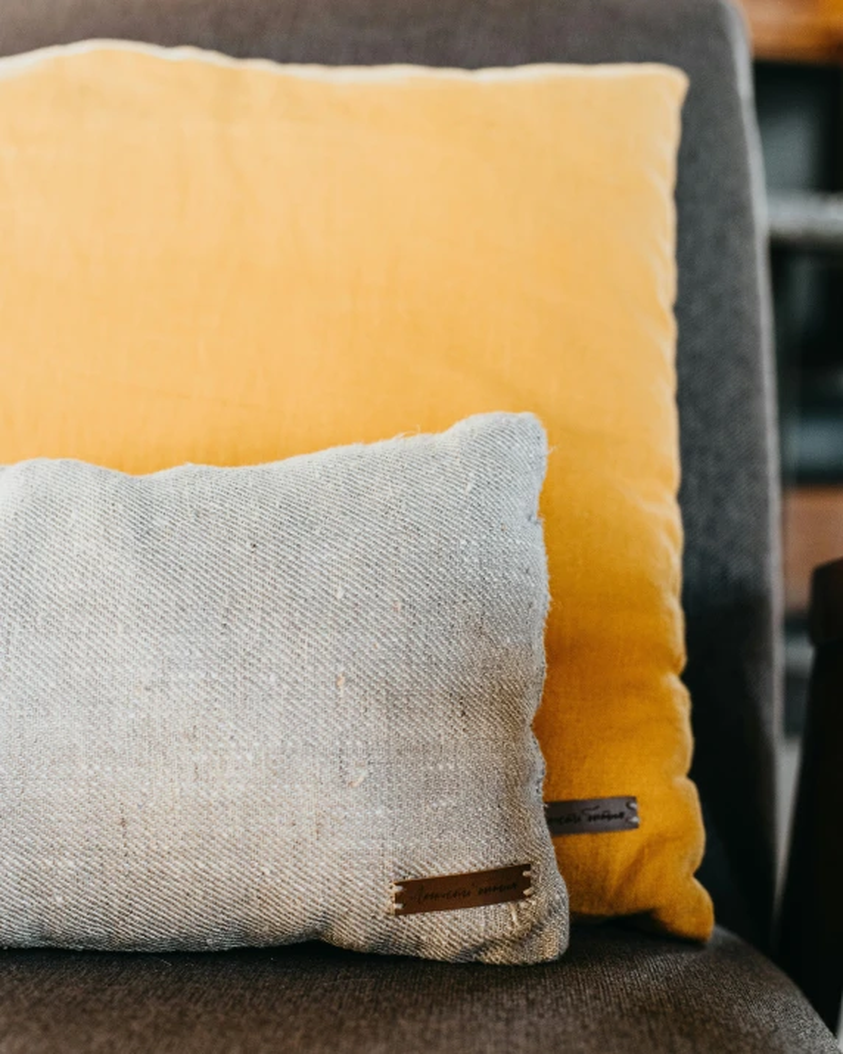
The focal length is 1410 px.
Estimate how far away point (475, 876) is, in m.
0.654
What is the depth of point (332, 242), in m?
0.822
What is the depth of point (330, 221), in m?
0.826
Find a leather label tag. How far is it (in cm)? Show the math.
Pixel: (462, 891)
Edges: (392, 899), (529, 880)
Span in pixels = sqrt((529 - 392)**2 + (899 - 880)**2) = 138 px
Actual span ~ 6.4 cm
Distance from the camera = focal length * actual span / span in pixels = 1410 * 6.4 / 138 = 65.4 cm
